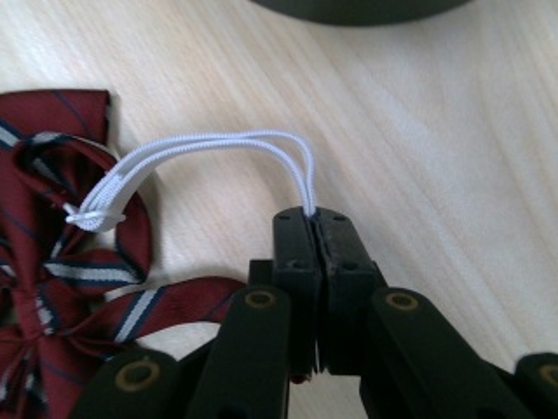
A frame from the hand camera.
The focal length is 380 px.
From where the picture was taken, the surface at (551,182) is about 4.8 inches away.
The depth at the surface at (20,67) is 4.6 inches.
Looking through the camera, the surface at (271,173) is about 4.7 inches away.
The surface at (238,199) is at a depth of 4.8 inches.
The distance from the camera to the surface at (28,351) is 4.5 inches.
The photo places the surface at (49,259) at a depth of 4.3 inches.
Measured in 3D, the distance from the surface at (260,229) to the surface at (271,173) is 0.7 inches.
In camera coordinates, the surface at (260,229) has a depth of 4.8 inches.
